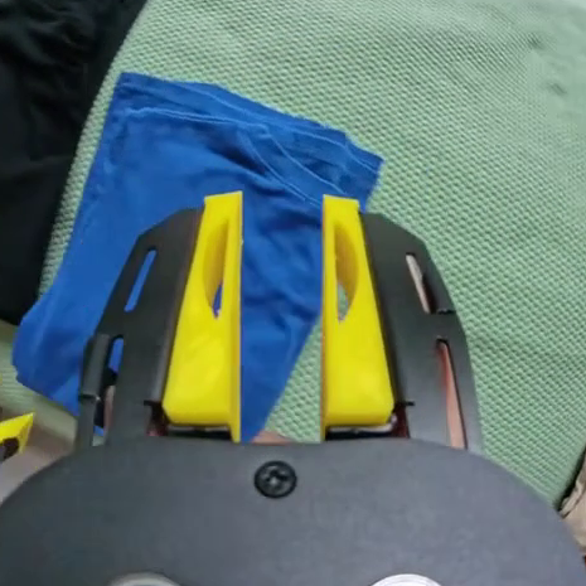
the point at 18,115 distance from lens ... 21.5cm
the point at 566,214 depth value ... 27.5cm
which farther the point at 289,511 vs the point at 507,444 ... the point at 507,444
the point at 542,115-the point at 38,73 closer to camera ... the point at 38,73
the point at 306,154 depth value ... 26.9cm
d(the point at 38,73, the point at 566,214) ... 49.7cm
